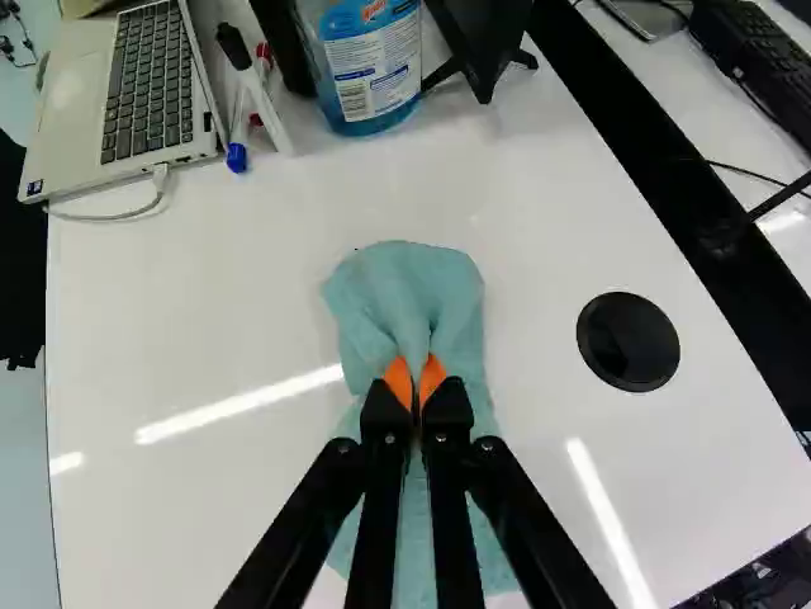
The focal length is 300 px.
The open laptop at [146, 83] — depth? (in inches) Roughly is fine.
I'd estimate 14 inches.
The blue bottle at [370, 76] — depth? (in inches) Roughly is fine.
I'd estimate 11 inches.
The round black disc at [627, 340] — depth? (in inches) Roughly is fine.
I'd estimate 11 inches.
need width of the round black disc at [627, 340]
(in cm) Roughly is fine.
About 9 centimetres, judging by the image.
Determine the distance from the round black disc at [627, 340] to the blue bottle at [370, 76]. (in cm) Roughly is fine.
They're about 34 centimetres apart.
